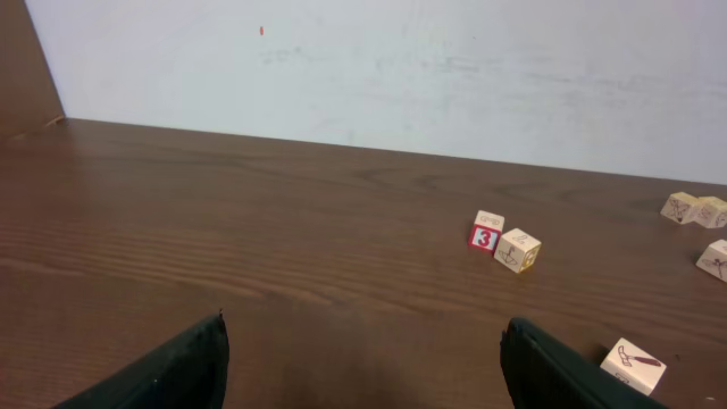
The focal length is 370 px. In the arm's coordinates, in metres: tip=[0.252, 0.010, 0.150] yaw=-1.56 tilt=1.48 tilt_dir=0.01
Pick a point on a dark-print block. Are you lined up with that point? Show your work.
Dark-print block: at (633, 366)
Spot straight below the gripper: below the picture
Gap right in the picture ≈ 0.198 m
Gap up in the picture ≈ 0.096 m
Picture right, in the arm's axes = (cos(yaw), sin(yaw)) = (cos(-1.56), sin(-1.56)) = (0.011, -1.000)
Picture up, in the arm's axes = (-sin(yaw), cos(yaw)) = (1.000, 0.011)
Move = gap right · picture right + gap up · picture up = 0.198 · (0.011, -1.000) + 0.096 · (1.000, 0.011) = (0.098, -0.197) m
Target = tip + move = (0.252, 0.010) + (0.098, -0.197) = (0.350, -0.187) m
Distance to move = √(0.098² + (-0.197)²) = 0.220 m
Lined up (within 0.02 m)? 0.220 ≥ 0.02, so no
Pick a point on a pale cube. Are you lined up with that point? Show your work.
Pale cube: at (519, 250)
Spot straight below the gripper: below the picture
Gap right in the picture ≈ 0.163 m
Gap up in the picture ≈ 0.224 m
Picture right, in the arm's axes = (cos(yaw), sin(yaw)) = (cos(-1.56), sin(-1.56)) = (0.011, -1.000)
Picture up, in the arm's axes = (-sin(yaw), cos(yaw)) = (1.000, 0.011)
Move = gap right · picture right + gap up · picture up = 0.163 · (0.011, -1.000) + 0.224 · (1.000, 0.011) = (0.226, -0.161) m
Target = tip + move = (0.252, 0.010) + (0.226, -0.161) = (0.478, -0.151) m
Distance to move = √(0.226² + (-0.161)²) = 0.277 m
Lined up (within 0.02 m)? 0.277 ≥ 0.02, so no
